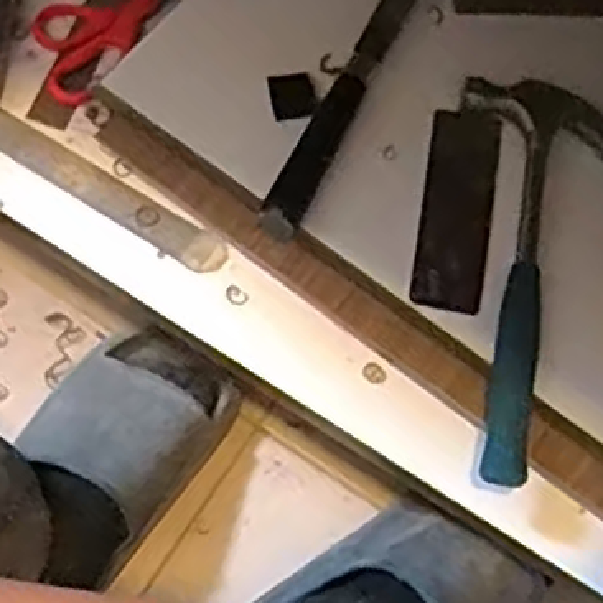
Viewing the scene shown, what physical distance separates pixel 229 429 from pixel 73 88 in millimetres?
270

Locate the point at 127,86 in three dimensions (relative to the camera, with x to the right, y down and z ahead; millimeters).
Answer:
(-110, -136, 629)

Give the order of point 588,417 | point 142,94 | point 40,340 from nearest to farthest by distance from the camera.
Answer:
1. point 588,417
2. point 142,94
3. point 40,340

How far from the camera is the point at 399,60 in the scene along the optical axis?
64.9 centimetres

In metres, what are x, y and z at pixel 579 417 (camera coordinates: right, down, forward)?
(0.154, 0.065, 0.567)

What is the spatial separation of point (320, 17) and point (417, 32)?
64 mm

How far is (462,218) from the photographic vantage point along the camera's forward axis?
0.61 m

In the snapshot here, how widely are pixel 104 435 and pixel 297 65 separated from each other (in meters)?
0.27

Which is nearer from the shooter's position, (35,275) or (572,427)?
(572,427)

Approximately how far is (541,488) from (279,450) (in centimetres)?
20.8

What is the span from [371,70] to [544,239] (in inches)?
6.03

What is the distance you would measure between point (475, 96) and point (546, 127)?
48 millimetres

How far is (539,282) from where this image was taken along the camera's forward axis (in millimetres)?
596

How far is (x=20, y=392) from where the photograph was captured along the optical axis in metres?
0.74

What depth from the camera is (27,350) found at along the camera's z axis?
75.7 centimetres

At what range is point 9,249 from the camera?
2.583 feet

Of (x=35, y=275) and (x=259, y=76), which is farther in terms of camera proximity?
(x=35, y=275)

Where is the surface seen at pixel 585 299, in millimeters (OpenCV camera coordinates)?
(163, -1, 588)

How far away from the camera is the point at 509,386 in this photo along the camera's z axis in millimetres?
576

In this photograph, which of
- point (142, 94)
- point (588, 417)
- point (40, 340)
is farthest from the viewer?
point (40, 340)

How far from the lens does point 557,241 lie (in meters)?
0.60

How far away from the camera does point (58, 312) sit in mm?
766

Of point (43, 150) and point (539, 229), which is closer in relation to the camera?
point (539, 229)
